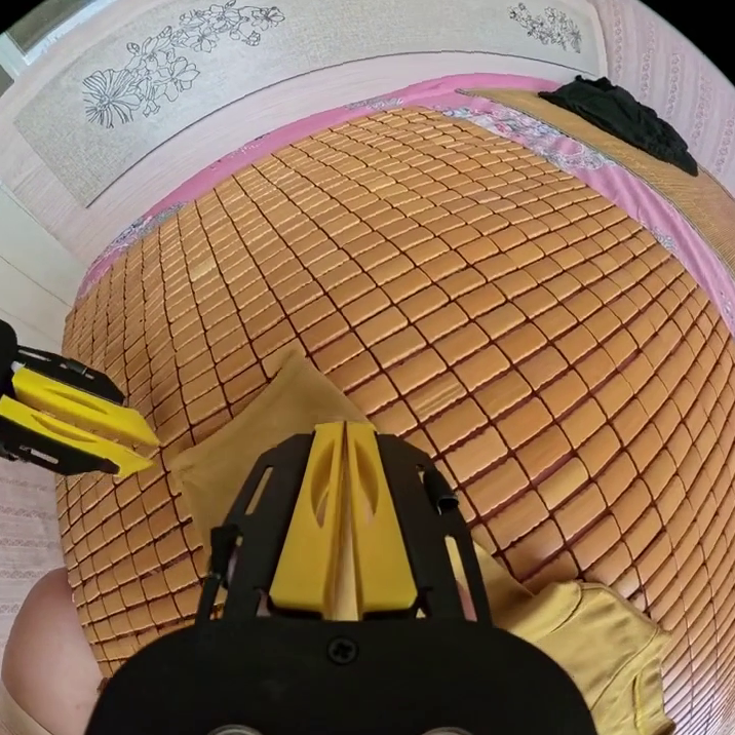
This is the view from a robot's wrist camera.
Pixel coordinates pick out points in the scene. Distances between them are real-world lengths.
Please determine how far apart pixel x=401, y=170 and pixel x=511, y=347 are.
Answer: About 28.5 centimetres, straight-line.
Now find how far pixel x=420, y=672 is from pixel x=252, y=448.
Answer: 18.2 centimetres or so.
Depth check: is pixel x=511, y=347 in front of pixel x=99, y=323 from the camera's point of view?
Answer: Yes
